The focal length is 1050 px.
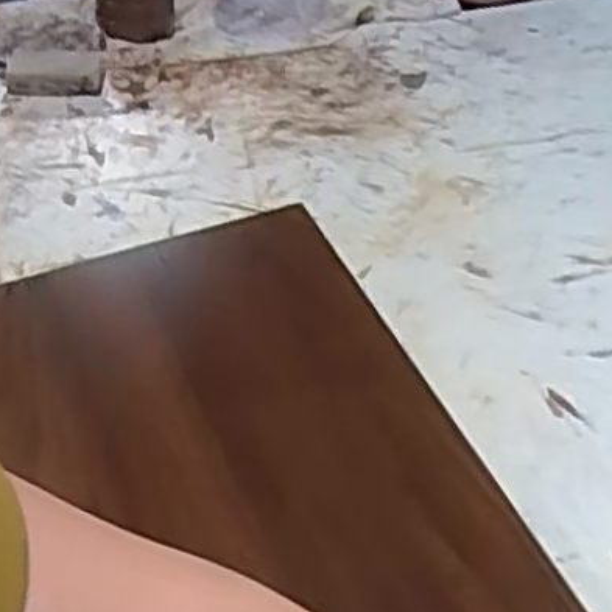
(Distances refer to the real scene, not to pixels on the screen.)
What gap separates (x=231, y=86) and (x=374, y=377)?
0.352 m

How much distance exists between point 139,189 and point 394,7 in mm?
319

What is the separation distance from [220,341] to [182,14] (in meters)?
0.430

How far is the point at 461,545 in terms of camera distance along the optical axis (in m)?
0.516

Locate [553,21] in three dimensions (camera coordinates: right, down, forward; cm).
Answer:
(21.8, -25.2, 90.6)

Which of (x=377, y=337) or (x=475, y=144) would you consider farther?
(x=475, y=144)

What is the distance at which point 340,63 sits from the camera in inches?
34.35

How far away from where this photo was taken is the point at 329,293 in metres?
0.644

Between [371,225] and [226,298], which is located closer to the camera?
[226,298]

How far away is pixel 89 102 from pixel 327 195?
221mm

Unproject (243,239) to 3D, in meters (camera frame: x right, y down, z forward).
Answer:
(-0.041, -0.044, 0.691)

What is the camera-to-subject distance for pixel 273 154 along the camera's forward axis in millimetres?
782

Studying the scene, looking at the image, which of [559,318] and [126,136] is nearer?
[559,318]

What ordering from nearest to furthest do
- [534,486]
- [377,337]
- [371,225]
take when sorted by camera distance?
[534,486] < [377,337] < [371,225]

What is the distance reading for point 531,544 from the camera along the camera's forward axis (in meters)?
0.510

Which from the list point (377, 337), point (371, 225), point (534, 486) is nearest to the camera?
point (534, 486)

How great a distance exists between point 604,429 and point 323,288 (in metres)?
0.188

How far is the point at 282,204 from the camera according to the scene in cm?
73.5

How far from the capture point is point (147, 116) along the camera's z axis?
0.818 m

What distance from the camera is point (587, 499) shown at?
1.791 feet

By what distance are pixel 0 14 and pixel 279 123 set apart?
0.999 ft

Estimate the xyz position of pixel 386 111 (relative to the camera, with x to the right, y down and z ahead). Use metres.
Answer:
(0.064, -0.154, 0.819)

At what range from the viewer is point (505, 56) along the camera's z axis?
87.4 centimetres
